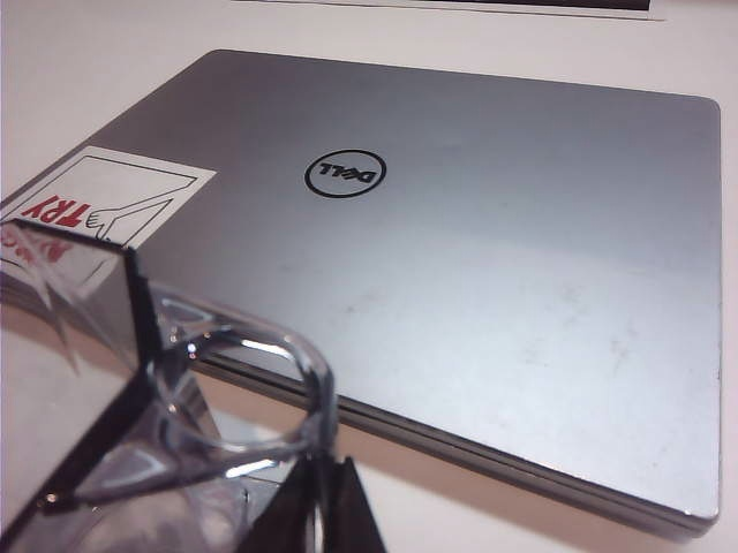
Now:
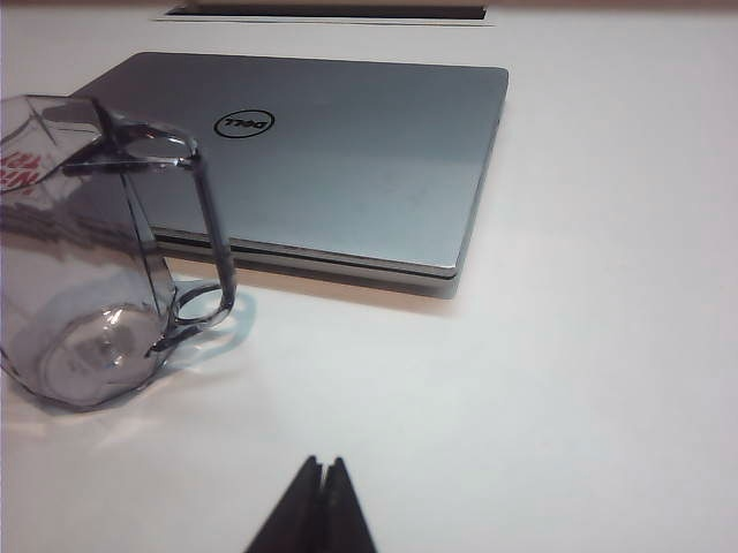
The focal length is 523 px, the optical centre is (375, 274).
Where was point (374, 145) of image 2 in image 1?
[536, 227]
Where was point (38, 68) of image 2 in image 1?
[98, 59]
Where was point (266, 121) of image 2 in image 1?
[375, 171]
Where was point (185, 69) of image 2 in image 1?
[268, 78]
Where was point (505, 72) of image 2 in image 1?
[715, 106]
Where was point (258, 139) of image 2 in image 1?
[365, 202]
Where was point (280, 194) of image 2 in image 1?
[403, 309]
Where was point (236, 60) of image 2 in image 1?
[333, 67]
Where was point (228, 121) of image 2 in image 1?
[324, 167]
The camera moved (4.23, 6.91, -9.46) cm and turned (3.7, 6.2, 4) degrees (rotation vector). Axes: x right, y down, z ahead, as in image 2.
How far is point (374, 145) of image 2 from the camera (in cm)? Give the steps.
Match in image 1: (536, 227)
Lens distortion: small
With the camera's turn undone = (536, 227) rotated by (-3.7, -6.2, -4) degrees = (473, 253)
Disparity in y = 253 - 145 = 108 px
Pixels from centre = 253 - 274 = -21 px
Depth = (focal length * move down - pixels from centre * move ahead) / disparity = (523 * 6.91 - (-21) * (-9.46)) / 108 = (3613.93 - 198.66) / 108 = 3415.27 / 108 = 31.6 cm
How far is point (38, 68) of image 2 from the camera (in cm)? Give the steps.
Match in image 1: (98, 59)
Lens distortion: small
With the camera's turn undone = (98, 59) rotated by (-3.7, -6.2, -4) degrees = (14, 107)
Disparity in y = 107 - 68 = 39 px
Pixels from centre = 107 - 274 = -167 px
Depth = (focal length * move down - pixels from centre * move ahead) / disparity = (523 * 6.91 - (-167) * (-9.46)) / 39 = (3613.93 - 1579.82) / 39 = 2034.11 / 39 = 52.2 cm
